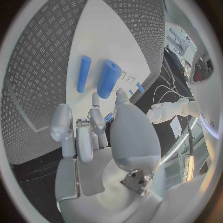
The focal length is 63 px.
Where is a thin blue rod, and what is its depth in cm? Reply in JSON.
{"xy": [83, 74], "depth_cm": 7.9}
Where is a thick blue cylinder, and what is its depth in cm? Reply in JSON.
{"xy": [109, 79], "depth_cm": 10.5}
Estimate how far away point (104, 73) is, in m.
0.10
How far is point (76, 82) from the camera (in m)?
0.10
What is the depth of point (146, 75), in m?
0.29
